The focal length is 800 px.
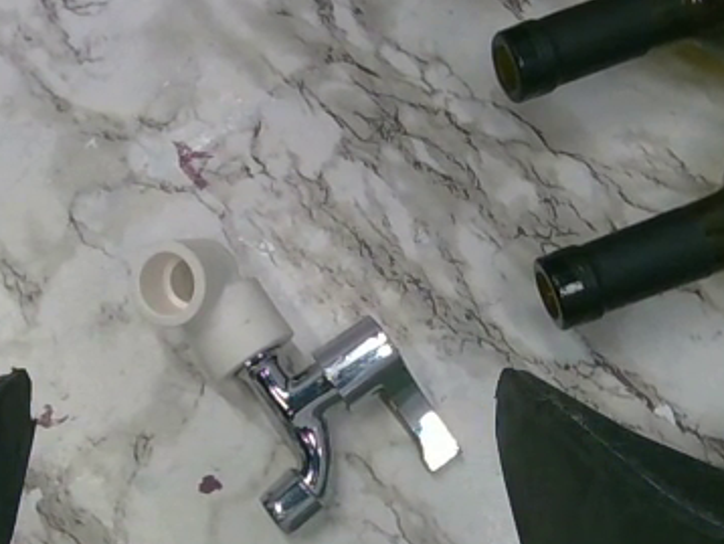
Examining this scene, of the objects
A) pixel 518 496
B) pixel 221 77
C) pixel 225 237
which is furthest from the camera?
pixel 221 77

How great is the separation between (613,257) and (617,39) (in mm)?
88

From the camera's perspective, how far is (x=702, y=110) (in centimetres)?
36.7

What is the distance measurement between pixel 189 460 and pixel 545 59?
0.216m

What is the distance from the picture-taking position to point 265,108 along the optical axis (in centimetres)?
37.5

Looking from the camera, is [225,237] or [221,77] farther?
[221,77]

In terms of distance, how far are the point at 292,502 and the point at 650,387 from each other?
0.152 meters

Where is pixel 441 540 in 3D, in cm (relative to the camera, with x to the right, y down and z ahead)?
(3.1, 10.7, 31.6)

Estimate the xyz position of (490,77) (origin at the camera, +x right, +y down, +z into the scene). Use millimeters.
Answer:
(59, -90, 375)

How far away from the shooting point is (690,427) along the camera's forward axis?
32.7 cm

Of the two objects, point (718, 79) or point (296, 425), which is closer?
point (296, 425)

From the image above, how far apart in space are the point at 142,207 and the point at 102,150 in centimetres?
3.7

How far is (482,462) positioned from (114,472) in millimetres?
154

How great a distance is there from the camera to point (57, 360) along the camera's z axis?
34.2cm

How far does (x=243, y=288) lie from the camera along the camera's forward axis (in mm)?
313

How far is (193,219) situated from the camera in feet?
1.181

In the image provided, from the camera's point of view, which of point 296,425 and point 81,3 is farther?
point 81,3

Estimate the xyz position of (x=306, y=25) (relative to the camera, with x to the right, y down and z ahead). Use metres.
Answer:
(-0.028, -0.120, 0.387)

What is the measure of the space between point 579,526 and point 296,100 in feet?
0.978

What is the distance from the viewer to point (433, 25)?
384 mm

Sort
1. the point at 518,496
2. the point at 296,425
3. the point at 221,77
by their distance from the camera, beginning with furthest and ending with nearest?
the point at 221,77 > the point at 296,425 > the point at 518,496

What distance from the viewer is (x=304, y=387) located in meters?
0.311

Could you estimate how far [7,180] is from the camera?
0.369 meters
